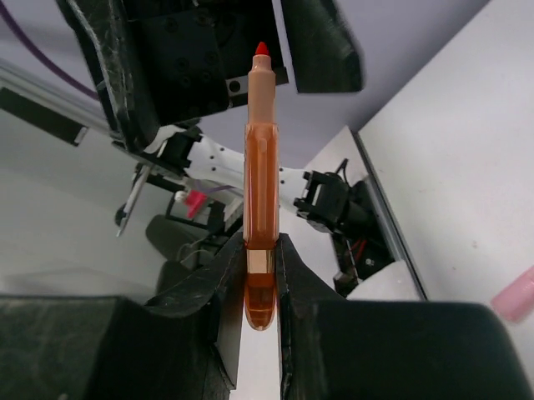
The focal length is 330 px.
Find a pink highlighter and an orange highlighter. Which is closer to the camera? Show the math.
Pink highlighter: at (512, 303), depth ≈ 34.4 cm
Orange highlighter: at (260, 217), depth ≈ 12.4 cm
Compare the depths: 12.4 < 34.4
Answer: orange highlighter
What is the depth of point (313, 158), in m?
0.856
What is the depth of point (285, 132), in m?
0.804
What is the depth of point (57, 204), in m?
2.432
